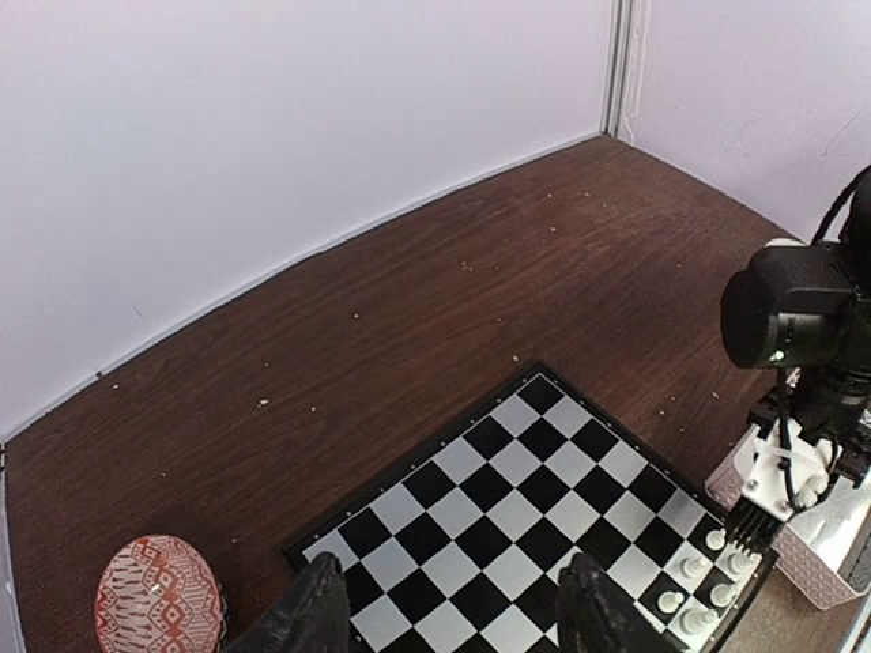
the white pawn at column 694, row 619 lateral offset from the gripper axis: 0.18m to the right
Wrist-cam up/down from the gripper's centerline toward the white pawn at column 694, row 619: down
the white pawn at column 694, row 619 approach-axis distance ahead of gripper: 0.09m
